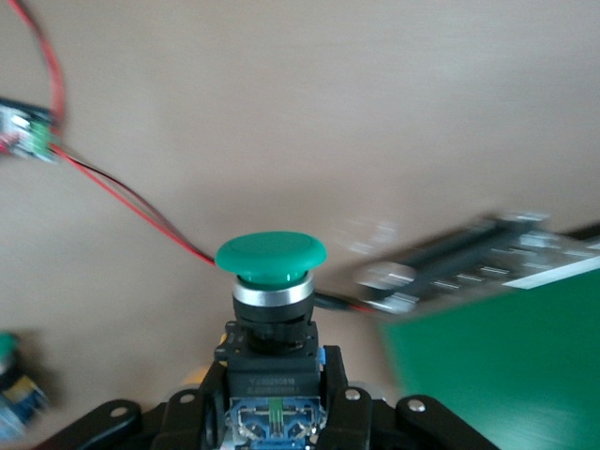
1. Is it the green button at (271, 258) or the surface at (91, 82) that's farther from the camera? Reply in plain English.
The surface at (91, 82), by depth.
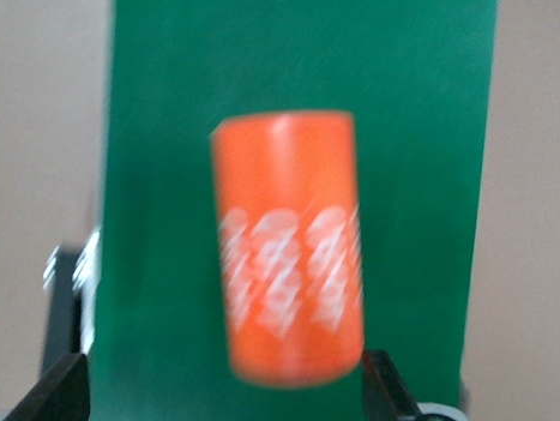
2. Is it the orange cylinder at (288, 247) or the surface at (16, 211) that's farther from the camera? Reply in plain English.
The surface at (16, 211), by depth.
